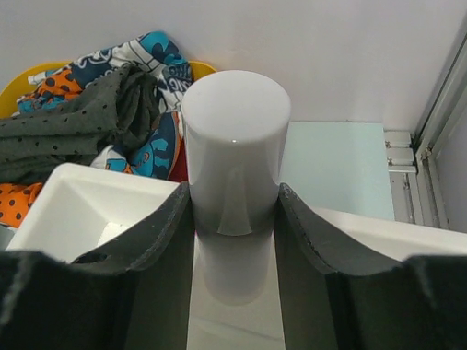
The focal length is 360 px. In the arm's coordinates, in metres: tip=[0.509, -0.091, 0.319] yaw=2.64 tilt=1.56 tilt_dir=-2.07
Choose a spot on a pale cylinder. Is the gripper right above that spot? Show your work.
Pale cylinder: at (234, 120)
Where the gripper would land: (235, 190)
Offset right in the image ~ 0.008 m
Offset up in the image ~ -0.014 m (as if seen from straight overhead; perspective puts the point's pixel above the landing spot)
Image right, in the arm's axes = (cos(yaw), sin(yaw)) = (cos(2.64), sin(2.64)) = (-0.877, 0.481)
Image up, in the arm's axes = (-sin(yaw), cos(yaw)) = (-0.481, -0.877)
Move = offset right * image right + offset up * image up = 0.008 * (-0.877, 0.481) + (-0.014) * (-0.481, -0.877) = (0.000, 0.016) m
New position = tip + move = (0.509, -0.091) + (0.000, 0.016) = (0.509, -0.075) m
Distance to move = sqrt(0.000**2 + 0.016**2) = 0.016 m
Lined up (within 0.02 m)? 0.016 < 0.02, so yes
